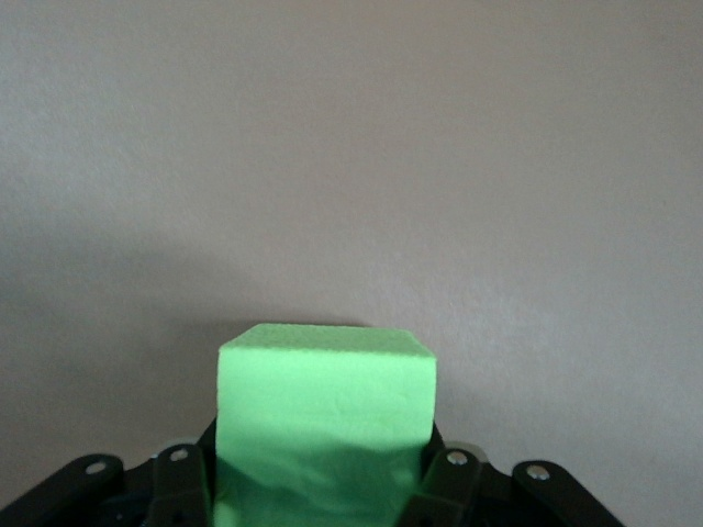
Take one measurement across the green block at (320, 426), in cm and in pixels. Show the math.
True span ≈ 5.9 cm
Opposite edges: (217, 424), (430, 430)
Span in pixels = √((430 − 217)² + (430 − 424)²) = 213 px
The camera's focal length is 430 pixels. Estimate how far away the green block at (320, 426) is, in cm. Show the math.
Distance = focal length × true span ÷ span in pixels = 430 × 5.9 ÷ 213 = 11.9 cm
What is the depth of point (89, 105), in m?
0.177
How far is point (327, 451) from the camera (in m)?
0.116
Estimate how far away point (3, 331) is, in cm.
16.7
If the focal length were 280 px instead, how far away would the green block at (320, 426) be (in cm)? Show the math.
Distance = focal length × true span ÷ span in pixels = 280 × 5.9 ÷ 213 = 7.8 cm
